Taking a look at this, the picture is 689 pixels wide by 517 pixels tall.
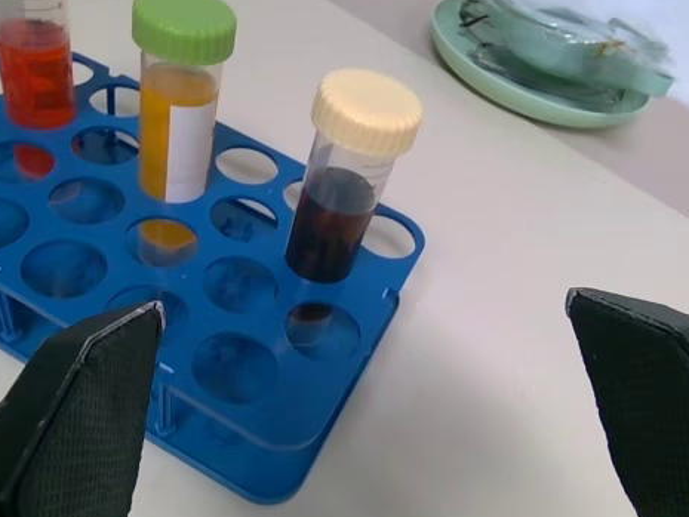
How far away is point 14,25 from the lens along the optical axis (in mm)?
207

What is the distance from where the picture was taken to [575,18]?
0.468 m

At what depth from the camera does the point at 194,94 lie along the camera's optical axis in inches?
7.89

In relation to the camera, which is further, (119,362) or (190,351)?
(190,351)

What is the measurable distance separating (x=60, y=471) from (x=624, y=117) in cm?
50.4

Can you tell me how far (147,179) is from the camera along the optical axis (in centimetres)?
22.6

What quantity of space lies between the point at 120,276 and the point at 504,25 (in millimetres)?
383

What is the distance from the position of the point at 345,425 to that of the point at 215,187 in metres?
0.111

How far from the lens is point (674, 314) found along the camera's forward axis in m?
0.082

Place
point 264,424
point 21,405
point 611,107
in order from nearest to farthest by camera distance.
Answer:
point 21,405 → point 264,424 → point 611,107

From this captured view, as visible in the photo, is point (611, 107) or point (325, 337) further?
point (611, 107)

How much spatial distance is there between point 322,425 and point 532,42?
383mm

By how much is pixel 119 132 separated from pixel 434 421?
0.602ft

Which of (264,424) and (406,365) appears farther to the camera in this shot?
(406,365)

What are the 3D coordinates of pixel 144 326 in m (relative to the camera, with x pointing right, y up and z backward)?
(-0.031, -0.011, -0.089)

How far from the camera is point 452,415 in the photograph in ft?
0.778

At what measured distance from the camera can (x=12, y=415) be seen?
0.199 feet

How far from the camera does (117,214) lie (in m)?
0.223

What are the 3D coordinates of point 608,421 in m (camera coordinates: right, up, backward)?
(0.041, -0.025, -0.091)

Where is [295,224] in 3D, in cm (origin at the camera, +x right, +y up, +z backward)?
(-1.8, 1.3, -21.6)

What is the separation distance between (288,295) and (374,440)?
66 mm

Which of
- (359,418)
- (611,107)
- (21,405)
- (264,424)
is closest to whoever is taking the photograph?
(21,405)

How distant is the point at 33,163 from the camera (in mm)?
232
